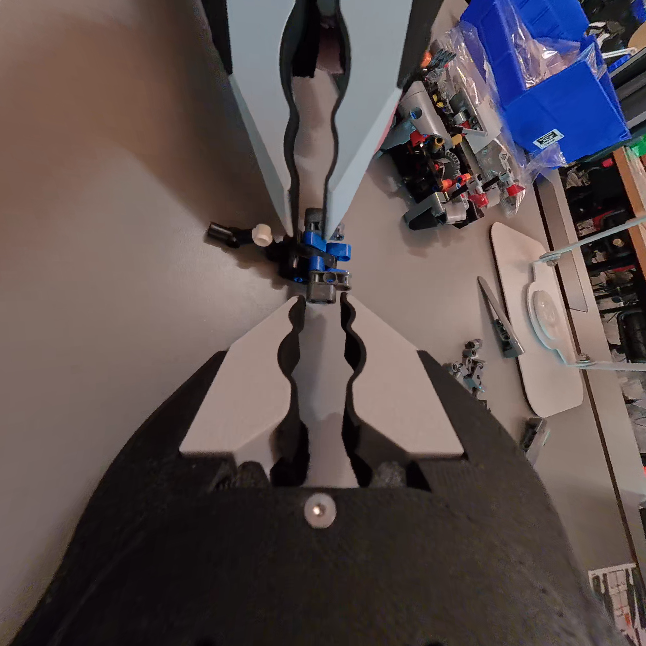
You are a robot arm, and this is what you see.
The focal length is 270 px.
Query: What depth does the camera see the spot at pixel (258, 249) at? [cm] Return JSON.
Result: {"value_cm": 15.0}
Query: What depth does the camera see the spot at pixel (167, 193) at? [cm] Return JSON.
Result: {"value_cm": 13.0}
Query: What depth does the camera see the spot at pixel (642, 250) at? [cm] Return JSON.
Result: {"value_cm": 121.1}
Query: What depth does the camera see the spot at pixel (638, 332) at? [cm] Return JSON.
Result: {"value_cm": 231.2}
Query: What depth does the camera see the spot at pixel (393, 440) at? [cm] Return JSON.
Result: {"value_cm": 6.5}
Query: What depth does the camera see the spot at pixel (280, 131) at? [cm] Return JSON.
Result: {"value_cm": 11.1}
